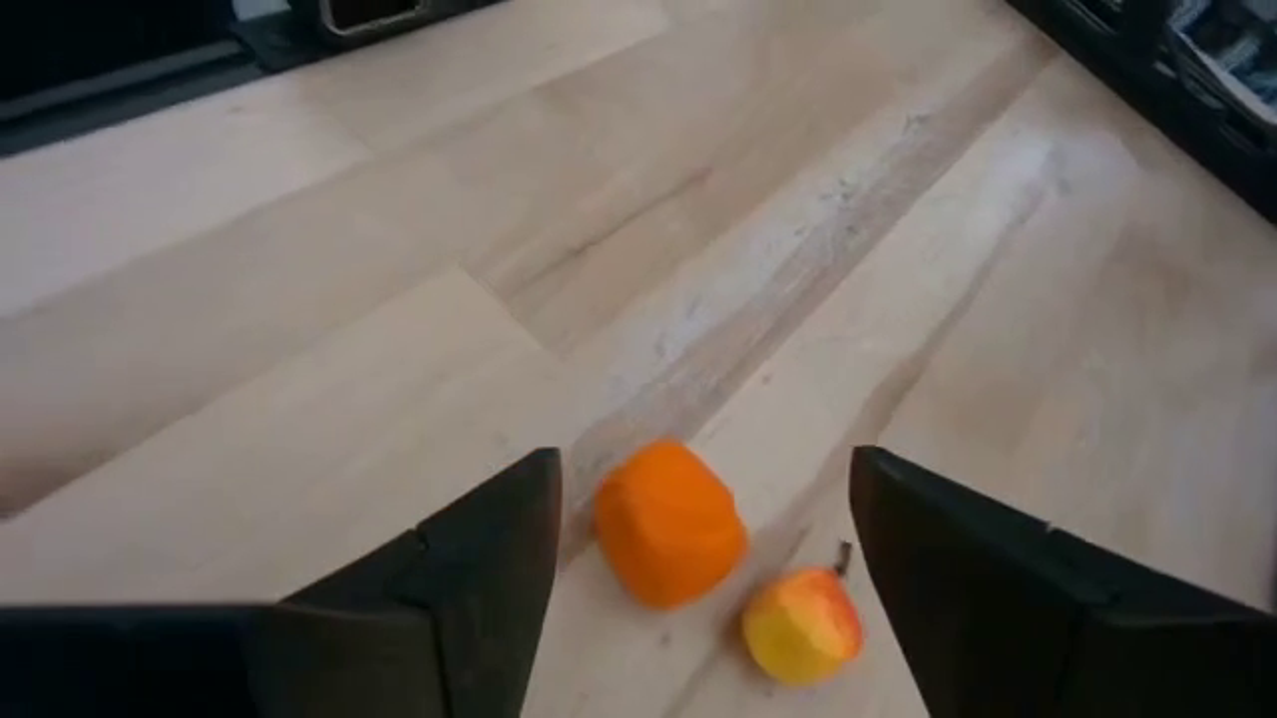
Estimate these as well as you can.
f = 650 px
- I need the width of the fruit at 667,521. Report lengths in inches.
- 1.4 inches
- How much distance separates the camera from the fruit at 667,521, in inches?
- I'd say 6.1 inches.
